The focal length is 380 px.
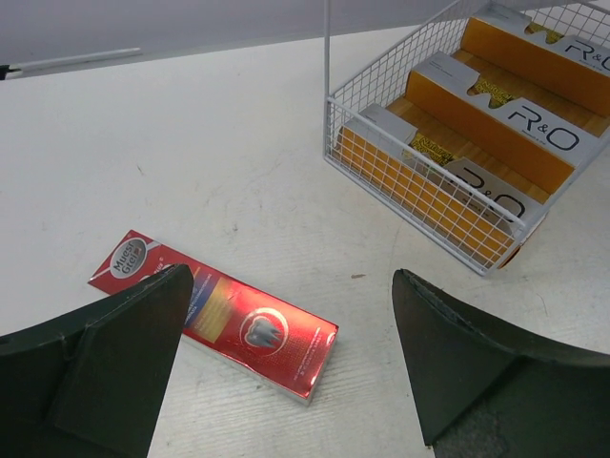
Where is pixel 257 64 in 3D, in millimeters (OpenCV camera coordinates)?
(-59, -219, 484)

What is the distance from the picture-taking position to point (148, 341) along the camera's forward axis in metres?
0.109

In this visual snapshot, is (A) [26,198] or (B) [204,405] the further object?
(A) [26,198]

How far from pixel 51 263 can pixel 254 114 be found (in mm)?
262

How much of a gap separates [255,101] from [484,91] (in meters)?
0.251

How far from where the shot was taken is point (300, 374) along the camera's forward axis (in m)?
0.253

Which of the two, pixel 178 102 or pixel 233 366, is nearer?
pixel 233 366

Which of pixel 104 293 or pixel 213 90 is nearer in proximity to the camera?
pixel 104 293

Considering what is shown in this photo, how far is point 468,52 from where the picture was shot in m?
0.464

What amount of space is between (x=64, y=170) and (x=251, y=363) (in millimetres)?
312

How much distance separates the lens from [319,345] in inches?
10.34

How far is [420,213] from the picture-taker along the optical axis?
342mm

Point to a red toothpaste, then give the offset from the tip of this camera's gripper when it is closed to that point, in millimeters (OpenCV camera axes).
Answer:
[229, 320], offset (-49, 47, 126)

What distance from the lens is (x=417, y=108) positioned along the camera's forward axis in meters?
0.416

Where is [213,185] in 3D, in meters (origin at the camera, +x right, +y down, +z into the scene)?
(-0.093, -0.049, 0.387)

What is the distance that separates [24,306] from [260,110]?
30.9cm

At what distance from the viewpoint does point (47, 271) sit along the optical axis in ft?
1.128

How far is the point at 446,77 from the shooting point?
383 mm
